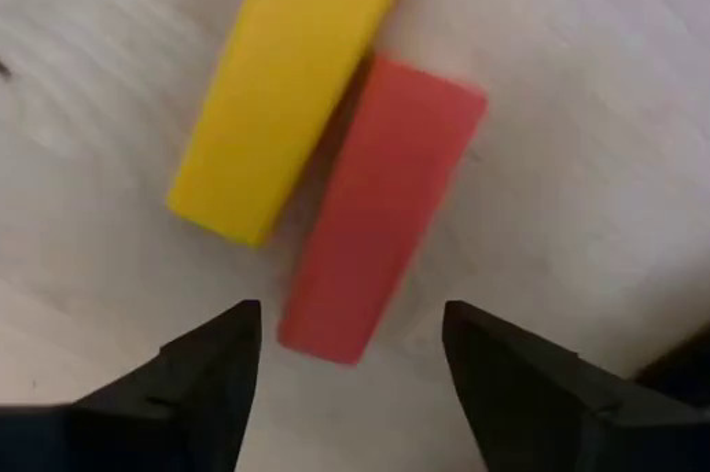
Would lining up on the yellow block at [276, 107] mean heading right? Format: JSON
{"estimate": false}
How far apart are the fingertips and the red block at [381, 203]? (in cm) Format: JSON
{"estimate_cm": 2.9}
